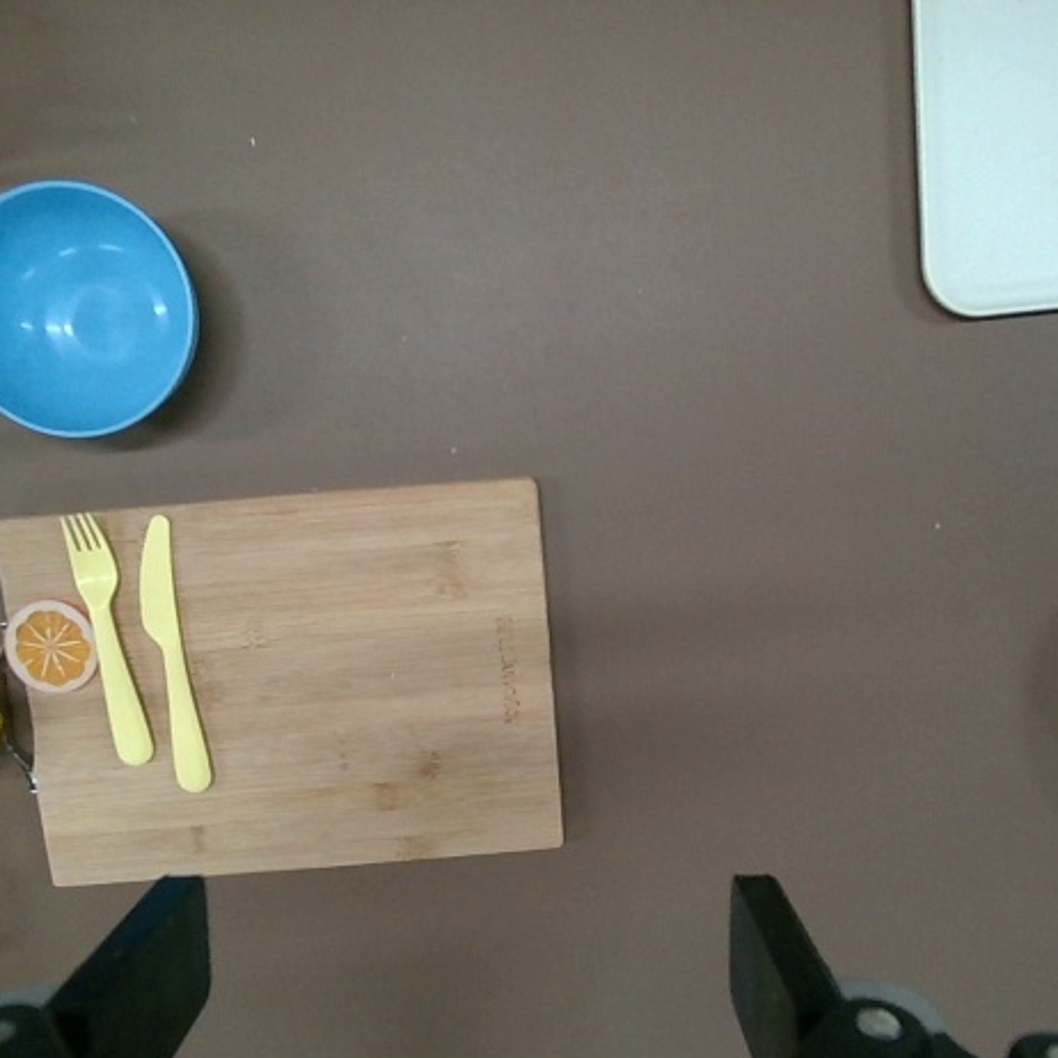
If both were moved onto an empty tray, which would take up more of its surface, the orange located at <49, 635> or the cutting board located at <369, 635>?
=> the cutting board
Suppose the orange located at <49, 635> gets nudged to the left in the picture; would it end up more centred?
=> no
